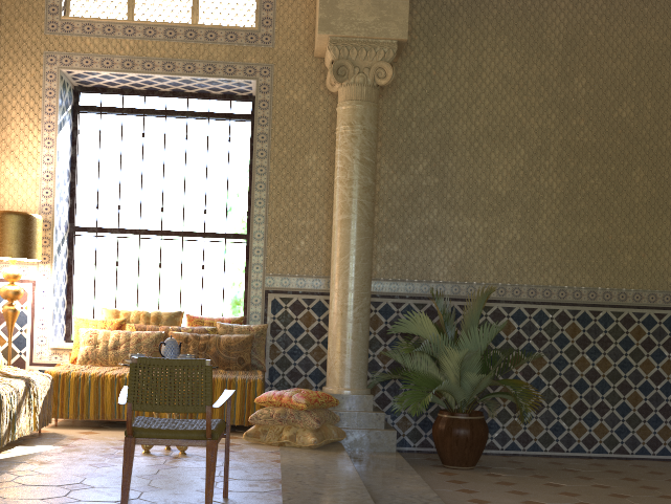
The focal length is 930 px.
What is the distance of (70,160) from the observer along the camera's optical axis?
14350mm

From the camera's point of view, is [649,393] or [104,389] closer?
[104,389]

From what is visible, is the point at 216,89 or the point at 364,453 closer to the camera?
the point at 364,453

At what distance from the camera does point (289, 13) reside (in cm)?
1383

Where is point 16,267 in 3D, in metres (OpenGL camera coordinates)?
(-4.58, -0.23, -13.30)

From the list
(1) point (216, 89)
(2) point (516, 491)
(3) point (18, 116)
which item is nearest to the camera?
(2) point (516, 491)

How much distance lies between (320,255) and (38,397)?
15.4 feet

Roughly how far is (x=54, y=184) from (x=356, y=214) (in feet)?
14.4

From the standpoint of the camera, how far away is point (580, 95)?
14.0m

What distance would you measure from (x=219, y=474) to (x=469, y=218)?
640 cm

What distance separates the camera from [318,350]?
13515 mm

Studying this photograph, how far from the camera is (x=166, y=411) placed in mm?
6987

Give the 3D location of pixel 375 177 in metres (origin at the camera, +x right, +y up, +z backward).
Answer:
(0.55, 1.02, -13.00)

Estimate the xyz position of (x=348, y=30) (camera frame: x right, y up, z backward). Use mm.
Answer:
(166, 2934, -12727)

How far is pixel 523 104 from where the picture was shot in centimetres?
1397

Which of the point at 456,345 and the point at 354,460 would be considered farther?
the point at 456,345

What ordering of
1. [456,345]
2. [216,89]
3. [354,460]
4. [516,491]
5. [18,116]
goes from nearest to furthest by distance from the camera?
[516,491]
[354,460]
[456,345]
[18,116]
[216,89]

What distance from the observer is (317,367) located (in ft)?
44.3

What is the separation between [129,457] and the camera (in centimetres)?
706

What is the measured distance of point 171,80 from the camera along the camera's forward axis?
45.6 ft

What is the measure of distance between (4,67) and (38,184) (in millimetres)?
1726

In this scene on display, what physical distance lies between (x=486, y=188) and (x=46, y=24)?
22.2ft

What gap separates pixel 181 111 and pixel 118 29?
1.57 meters
